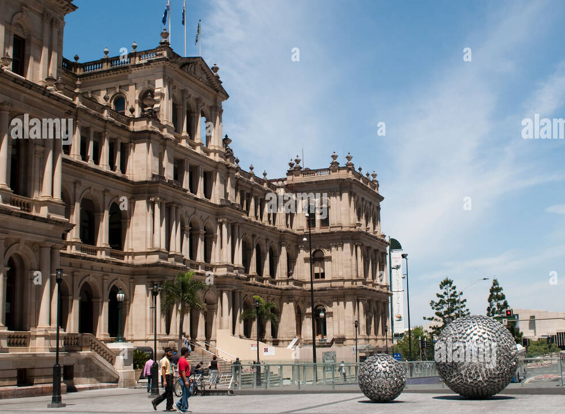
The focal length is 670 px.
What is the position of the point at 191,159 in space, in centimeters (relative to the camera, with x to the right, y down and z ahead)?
(-714, -373, 5336)

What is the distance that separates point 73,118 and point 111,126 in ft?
10.7

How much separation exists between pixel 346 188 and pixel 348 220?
378 cm

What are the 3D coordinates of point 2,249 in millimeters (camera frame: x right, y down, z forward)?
(-11567, 1755, 27995)

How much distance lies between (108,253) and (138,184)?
5.71m

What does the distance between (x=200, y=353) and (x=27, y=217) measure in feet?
74.1

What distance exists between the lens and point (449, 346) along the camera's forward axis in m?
19.1

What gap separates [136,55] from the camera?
5092 centimetres

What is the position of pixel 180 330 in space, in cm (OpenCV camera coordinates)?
(-682, 826, 4485)

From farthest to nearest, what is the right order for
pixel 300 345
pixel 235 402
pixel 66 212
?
pixel 300 345
pixel 66 212
pixel 235 402

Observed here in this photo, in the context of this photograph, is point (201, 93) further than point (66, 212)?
Yes

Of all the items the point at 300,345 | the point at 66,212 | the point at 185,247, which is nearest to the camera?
the point at 66,212

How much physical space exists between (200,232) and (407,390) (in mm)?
30801

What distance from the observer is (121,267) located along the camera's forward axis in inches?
1770

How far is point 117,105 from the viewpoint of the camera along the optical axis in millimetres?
51701

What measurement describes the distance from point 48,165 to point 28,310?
6754 mm

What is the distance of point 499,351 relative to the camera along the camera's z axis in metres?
18.7

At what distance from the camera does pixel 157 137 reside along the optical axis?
48.3 metres

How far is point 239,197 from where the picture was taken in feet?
221

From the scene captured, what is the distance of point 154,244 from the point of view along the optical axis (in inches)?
1836

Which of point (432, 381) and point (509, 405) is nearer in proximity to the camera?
point (509, 405)

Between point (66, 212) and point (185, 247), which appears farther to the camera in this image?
point (185, 247)

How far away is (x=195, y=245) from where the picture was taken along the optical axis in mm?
53890
